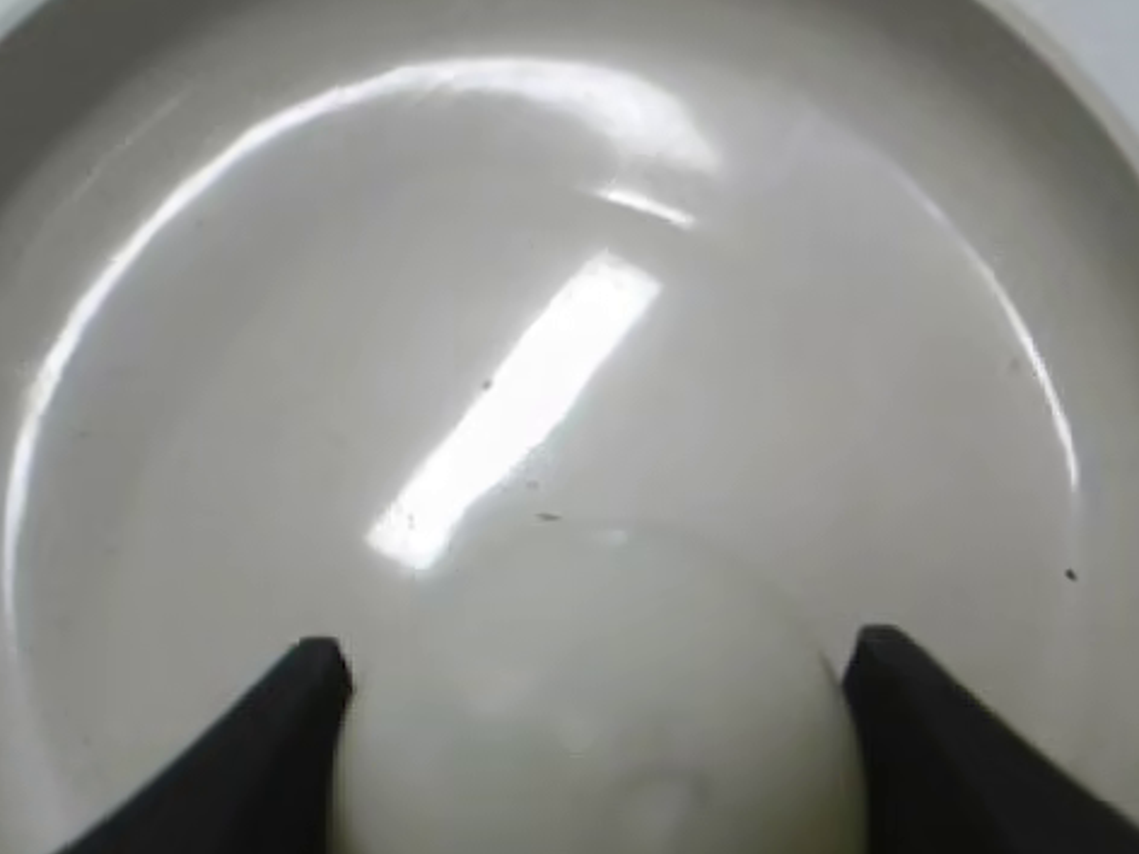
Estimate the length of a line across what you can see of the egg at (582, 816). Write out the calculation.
Actual span ≈ 4.7 cm
Opposite edges: (334, 816), (862, 816)
Apparent span = 862 − 334 = 528 px
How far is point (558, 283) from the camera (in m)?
0.182
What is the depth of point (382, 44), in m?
0.185
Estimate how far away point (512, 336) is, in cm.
18.2
